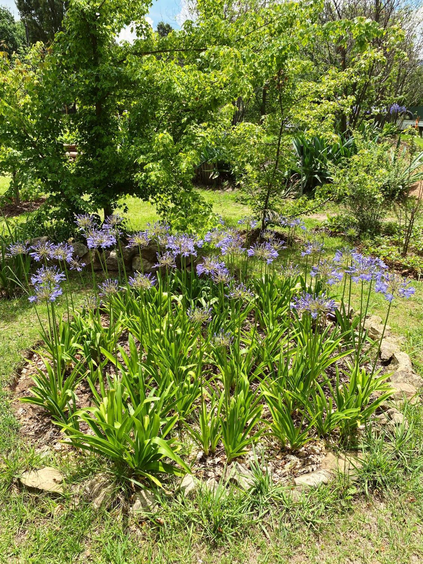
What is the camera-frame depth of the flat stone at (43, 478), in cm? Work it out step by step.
Edge pixels: (19, 478), (62, 486)
True size across the line of sight ≈ 25.8 cm
Size in the image = √((62 - 19)² + (486 - 478)²) = 44 px
Focal length ≈ 370 px
Depth = focal length · true size / size in the image = 370 · 25.8 / 44 = 217.0 cm
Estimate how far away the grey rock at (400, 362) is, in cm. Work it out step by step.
Edge pixels: (388, 366), (412, 366)
True size across the line of sight ≈ 19.8 cm
Size in the image = 412 - 388 = 24 px
Depth = focal length · true size / size in the image = 370 · 19.8 / 24 = 305.2 cm
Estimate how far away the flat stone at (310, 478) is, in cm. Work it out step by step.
Edge pixels: (295, 485), (330, 474)
True size across the line of sight ≈ 21.8 cm
Size in the image = √((330 - 295)² + (485 - 474)²) = 37 px
Depth = focal length · true size / size in the image = 370 · 21.8 / 37 = 218.0 cm
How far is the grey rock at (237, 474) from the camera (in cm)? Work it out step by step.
Edge pixels: (226, 467), (254, 484)
True size across the line of sight ≈ 18.9 cm
Size in the image = √((254 - 226)² + (484 - 467)²) = 33 px
Depth = focal length · true size / size in the image = 370 · 18.9 / 33 = 211.9 cm
